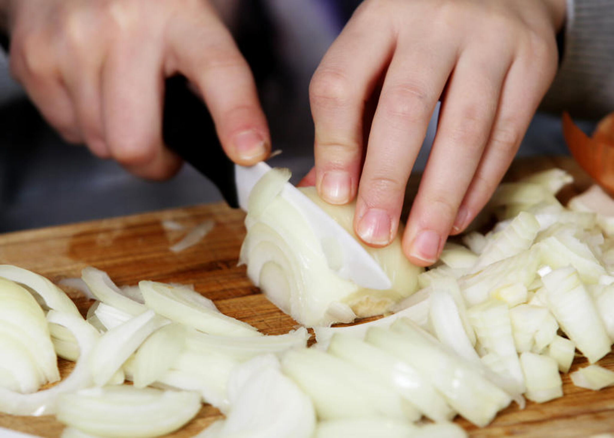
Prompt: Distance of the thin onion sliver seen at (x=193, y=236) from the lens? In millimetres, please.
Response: 404

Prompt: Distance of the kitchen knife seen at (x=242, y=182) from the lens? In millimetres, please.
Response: 372

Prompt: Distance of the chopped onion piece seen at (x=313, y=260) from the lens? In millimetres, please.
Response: 328

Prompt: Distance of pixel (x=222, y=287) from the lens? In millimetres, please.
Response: 363

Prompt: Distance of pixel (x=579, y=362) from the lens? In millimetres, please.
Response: 308

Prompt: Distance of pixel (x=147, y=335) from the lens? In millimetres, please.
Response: 303

